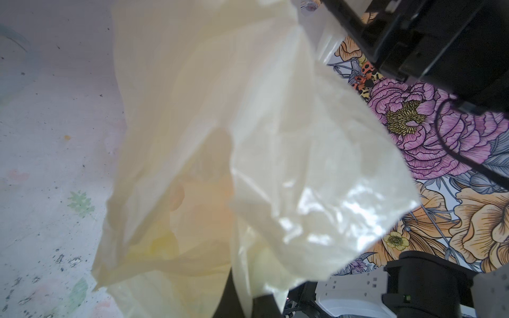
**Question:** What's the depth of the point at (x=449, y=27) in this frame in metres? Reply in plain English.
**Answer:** About 0.104 meters.

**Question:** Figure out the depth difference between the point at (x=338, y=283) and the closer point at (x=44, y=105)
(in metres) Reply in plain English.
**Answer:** 0.126 meters behind.

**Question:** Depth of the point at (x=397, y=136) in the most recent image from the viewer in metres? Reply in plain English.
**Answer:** Estimated at 0.567 meters.

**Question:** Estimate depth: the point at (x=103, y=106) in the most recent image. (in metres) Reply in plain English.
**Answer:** Its depth is about 0.268 meters.

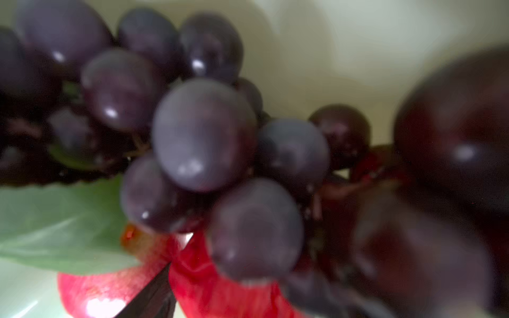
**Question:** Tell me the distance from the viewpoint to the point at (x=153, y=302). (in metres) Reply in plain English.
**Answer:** Maybe 0.067 meters.

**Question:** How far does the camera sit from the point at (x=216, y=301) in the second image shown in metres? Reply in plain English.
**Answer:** The point at (x=216, y=301) in the second image shown sits about 0.068 meters away.

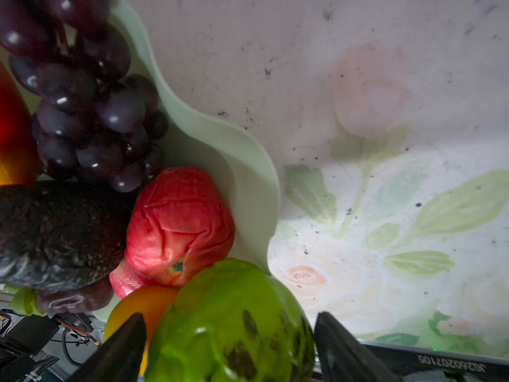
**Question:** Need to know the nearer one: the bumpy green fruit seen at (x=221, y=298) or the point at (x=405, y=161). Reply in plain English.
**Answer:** The bumpy green fruit seen at (x=221, y=298) is nearer the lens.

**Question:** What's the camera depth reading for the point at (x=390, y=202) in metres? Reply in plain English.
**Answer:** Roughly 0.146 meters from the viewpoint.

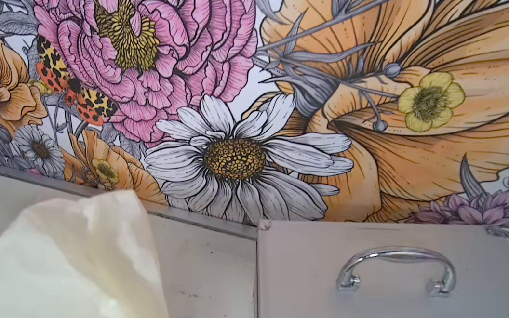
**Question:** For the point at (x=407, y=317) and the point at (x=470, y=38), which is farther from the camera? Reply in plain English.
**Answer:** Looks like the point at (x=470, y=38).

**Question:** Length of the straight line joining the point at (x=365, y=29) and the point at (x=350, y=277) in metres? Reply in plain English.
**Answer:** It comes to 0.238 meters.

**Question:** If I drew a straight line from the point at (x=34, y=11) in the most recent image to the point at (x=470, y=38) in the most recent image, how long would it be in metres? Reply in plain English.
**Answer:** Just about 0.540 meters.

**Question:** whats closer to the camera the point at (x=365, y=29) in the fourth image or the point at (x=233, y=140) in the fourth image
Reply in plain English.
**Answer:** Going with the point at (x=365, y=29) in the fourth image.

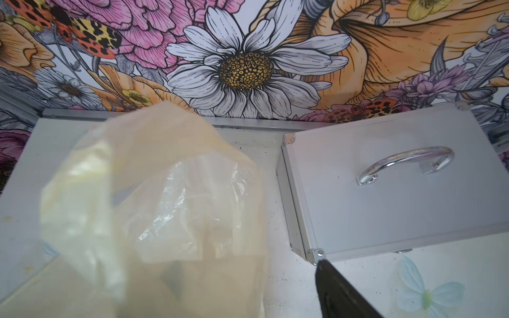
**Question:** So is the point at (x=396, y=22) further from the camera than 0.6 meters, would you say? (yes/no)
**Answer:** No

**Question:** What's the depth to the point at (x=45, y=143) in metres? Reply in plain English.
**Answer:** Close to 0.471 meters.

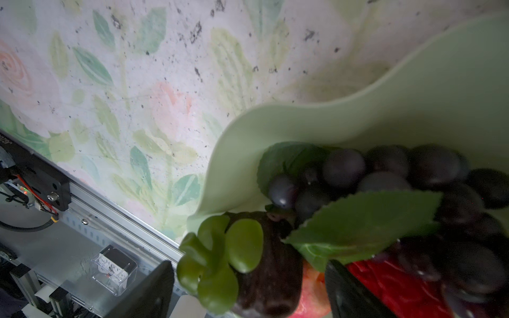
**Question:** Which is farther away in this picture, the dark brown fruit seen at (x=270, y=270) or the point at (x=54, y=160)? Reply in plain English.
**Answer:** The point at (x=54, y=160) is deeper.

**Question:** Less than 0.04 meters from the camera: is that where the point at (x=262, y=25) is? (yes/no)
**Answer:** No

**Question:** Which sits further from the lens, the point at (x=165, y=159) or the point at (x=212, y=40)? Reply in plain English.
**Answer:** The point at (x=165, y=159) is more distant.

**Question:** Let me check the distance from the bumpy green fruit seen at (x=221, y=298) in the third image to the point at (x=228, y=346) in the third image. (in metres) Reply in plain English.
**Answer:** About 0.015 meters apart.

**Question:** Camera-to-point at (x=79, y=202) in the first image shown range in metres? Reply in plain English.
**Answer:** About 0.242 meters from the camera.

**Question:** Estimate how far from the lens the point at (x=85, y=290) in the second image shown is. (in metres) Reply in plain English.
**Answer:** The point at (x=85, y=290) in the second image shown sits about 0.083 meters away.

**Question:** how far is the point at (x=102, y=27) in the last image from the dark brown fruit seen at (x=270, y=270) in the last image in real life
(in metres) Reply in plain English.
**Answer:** Estimated: 0.188 meters.

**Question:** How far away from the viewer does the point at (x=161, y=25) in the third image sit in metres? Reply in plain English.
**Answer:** About 0.122 meters.

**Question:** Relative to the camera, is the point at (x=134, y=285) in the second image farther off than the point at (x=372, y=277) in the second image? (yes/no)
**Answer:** Yes

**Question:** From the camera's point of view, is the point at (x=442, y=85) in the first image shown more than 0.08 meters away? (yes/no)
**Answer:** Yes

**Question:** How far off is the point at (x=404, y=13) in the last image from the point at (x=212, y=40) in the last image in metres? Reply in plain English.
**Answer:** Approximately 0.103 meters.

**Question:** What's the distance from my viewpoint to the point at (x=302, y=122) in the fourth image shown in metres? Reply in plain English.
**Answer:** Roughly 0.461 meters.

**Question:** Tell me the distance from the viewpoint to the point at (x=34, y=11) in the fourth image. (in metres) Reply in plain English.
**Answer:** Depth: 0.455 meters.

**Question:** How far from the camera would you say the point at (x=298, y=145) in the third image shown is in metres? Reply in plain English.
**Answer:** Around 0.140 meters.

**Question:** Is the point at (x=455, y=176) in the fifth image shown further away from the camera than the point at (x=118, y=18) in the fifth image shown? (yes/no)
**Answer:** No

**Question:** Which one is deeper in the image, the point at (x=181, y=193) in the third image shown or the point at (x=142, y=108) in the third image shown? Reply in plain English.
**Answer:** The point at (x=181, y=193) in the third image shown, it's more distant.

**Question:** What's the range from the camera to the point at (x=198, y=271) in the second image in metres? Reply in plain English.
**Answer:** It's 0.073 meters away.

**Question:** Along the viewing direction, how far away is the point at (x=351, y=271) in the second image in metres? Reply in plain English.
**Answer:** 0.033 meters, roughly.

